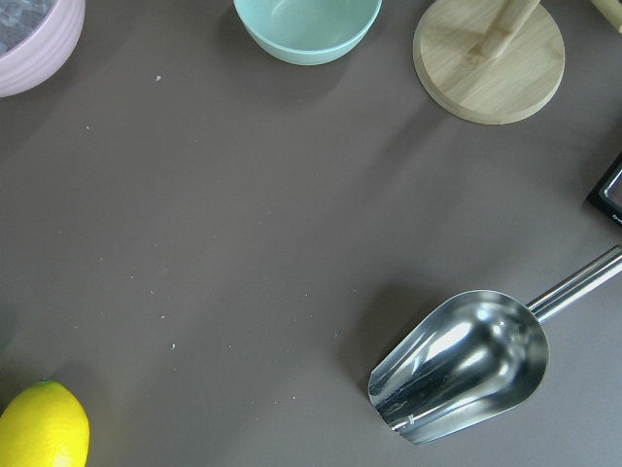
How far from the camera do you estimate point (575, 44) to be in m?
0.46

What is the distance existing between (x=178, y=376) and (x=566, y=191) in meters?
0.40

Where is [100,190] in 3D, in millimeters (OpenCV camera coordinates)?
(-196, -39, 416)

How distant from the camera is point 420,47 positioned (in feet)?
1.45

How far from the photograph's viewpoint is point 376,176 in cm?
42.6

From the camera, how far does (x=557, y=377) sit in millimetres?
395

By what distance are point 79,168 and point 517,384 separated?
42.8 centimetres

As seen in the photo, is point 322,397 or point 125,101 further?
point 125,101

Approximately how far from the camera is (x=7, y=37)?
39.5 centimetres

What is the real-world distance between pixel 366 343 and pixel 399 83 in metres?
0.25

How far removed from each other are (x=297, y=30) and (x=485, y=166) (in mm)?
226

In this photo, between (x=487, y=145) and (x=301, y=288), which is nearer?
(x=301, y=288)

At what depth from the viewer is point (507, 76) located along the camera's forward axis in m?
0.44

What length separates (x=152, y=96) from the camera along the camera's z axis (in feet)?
1.43

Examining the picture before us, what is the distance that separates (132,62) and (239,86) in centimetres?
10.8

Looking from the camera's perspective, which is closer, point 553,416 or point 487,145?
point 553,416

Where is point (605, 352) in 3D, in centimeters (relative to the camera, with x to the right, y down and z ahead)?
(26.2, 10.7, 40.0)

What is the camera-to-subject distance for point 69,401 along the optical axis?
0.35m

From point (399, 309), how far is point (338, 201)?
0.371 ft

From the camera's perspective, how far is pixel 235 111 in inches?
17.12

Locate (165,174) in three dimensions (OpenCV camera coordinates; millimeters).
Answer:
(-137, -54, 421)
